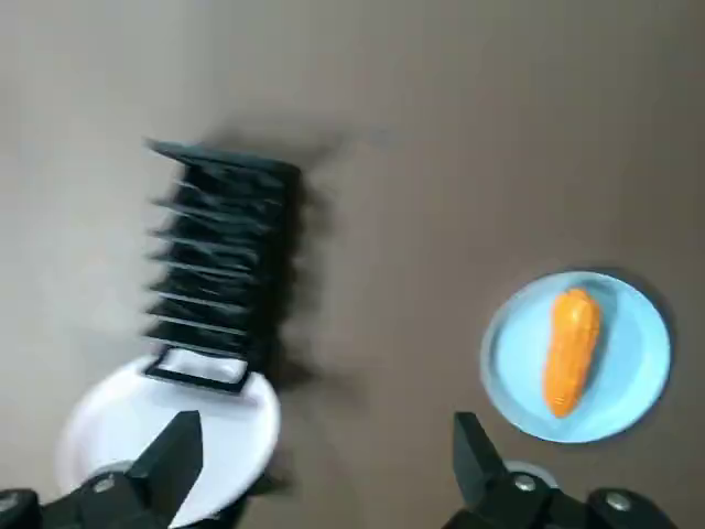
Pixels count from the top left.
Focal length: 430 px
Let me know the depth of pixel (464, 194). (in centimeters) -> 42.9 cm
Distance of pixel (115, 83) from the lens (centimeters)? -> 43.5 cm
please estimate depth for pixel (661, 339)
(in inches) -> 16.9 in
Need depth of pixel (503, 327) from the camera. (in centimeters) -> 44.9 cm
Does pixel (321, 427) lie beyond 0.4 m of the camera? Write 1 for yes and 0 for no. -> 1
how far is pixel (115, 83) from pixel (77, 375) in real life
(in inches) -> 13.1 in
